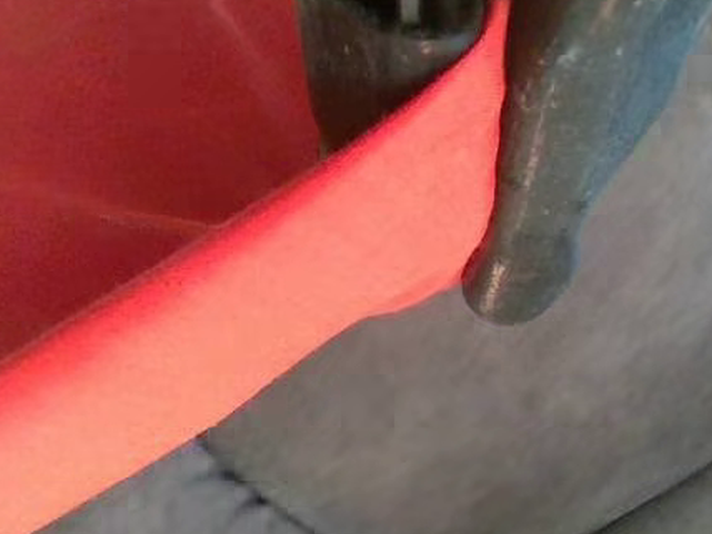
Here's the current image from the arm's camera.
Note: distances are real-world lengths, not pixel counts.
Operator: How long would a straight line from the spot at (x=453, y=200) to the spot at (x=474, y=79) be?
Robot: 1.2 cm
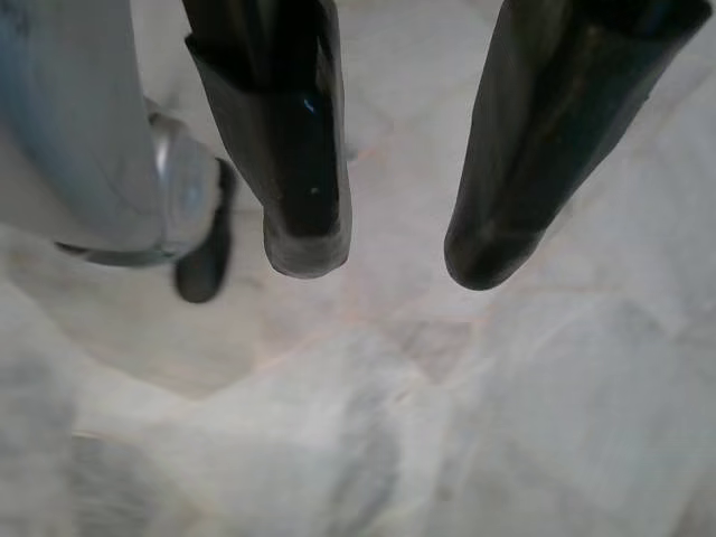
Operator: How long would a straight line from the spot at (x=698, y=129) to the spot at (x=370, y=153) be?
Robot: 64.6 cm
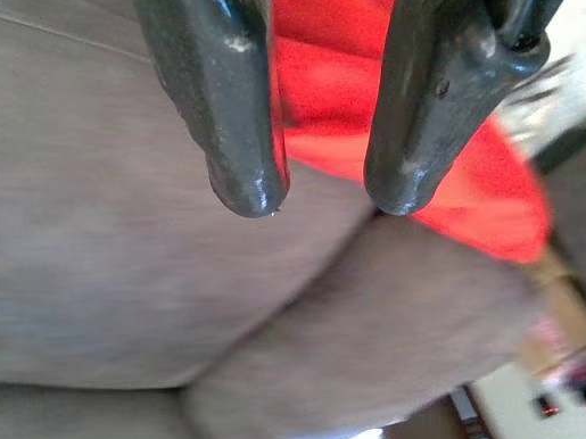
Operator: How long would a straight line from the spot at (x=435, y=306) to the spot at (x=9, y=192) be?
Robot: 44.0 cm
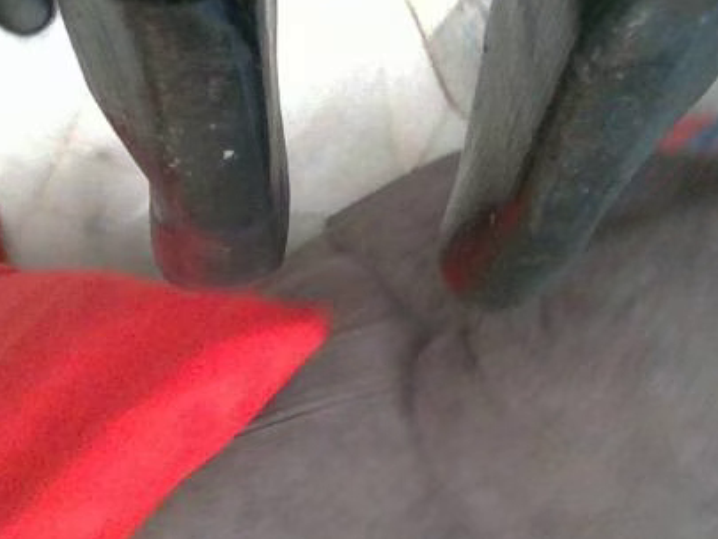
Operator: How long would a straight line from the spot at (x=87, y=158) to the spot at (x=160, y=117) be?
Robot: 66.6 cm
